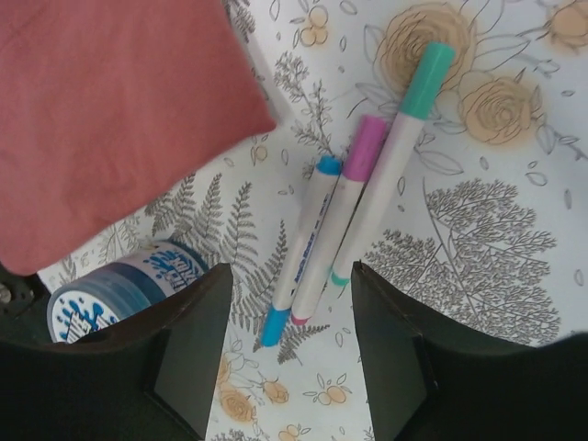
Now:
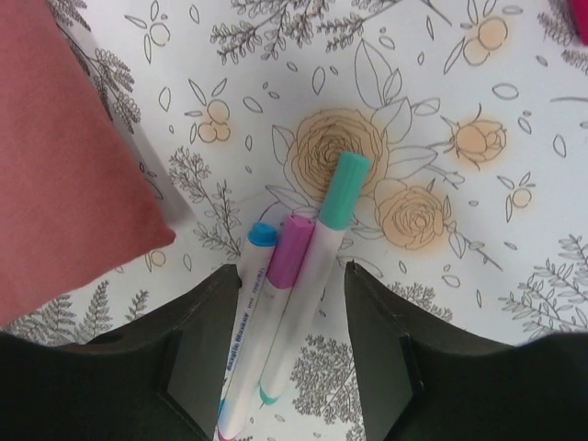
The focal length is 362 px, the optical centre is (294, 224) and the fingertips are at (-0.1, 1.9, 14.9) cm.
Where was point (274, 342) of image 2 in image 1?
[346, 234]
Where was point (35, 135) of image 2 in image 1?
[178, 35]
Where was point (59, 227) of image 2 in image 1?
[189, 113]
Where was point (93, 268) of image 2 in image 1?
[212, 147]
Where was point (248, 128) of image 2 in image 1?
[343, 29]
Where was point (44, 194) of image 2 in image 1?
[179, 85]
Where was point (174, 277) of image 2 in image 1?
[273, 171]
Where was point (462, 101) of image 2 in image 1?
out of view
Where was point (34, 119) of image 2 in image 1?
[178, 24]
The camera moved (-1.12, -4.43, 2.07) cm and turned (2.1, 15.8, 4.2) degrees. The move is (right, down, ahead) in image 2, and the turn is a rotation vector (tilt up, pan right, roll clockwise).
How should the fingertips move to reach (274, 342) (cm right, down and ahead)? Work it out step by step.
In image 1: (346, 234)
Lens distortion: small
With the camera's turn undone = (346, 234) rotated by (-2.1, -15.8, -4.2) degrees = (247, 247)
Disparity in y = 247 - 342 = -95 px
Pixels from centre = 247 - 224 = 23 px
Depth = (focal length · move down - pixels from centre · move ahead) / disparity = (362 · (-4.43) - 23 · 2.07) / (-95) = (-1603.66 - 47.61) / (-95) = -1651.27 / (-95) = 17.4 cm
Right of the camera = (x - centre x) · depth / focal length = (274 - 294) · 17.4 / 362 = -1.0 cm
Down from the camera = (y - centre y) · depth / focal length = (342 - 224) · 17.4 / 362 = 5.7 cm
From the fingertips = (right, down, depth) - fingertips = (-1.0, 5.7, 17.4) - (-0.1, 1.9, 14.9) = (-0.9, 3.8, 2.5) cm
Between the fingers? no
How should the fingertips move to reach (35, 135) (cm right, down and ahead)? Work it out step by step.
In image 1: (178, 35)
Lens distortion: small
With the camera's turn undone = (178, 35) rotated by (-2.1, -15.8, -4.2) degrees = (42, 39)
Disparity in y = 39 - 135 = -96 px
Pixels from centre = 39 - 224 = -185 px
Depth = (focal length · move down - pixels from centre · move ahead) / disparity = (362 · (-4.43) - (-185) · 2.07) / (-96) = (-1603.66 - (-382.95)) / (-96) = -1220.71 / (-96) = 12.7 cm
Right of the camera = (x - centre x) · depth / focal length = (35 - 294) · 12.7 / 362 = -9.1 cm
Down from the camera = (y - centre y) · depth / focal length = (135 - 224) · 12.7 / 362 = -3.1 cm
From the fingertips = (right, down, depth) - fingertips = (-9.1, -3.1, 12.7) - (-0.1, 1.9, 14.9) = (-9.0, -5.0, -2.2) cm
Between the fingers? no
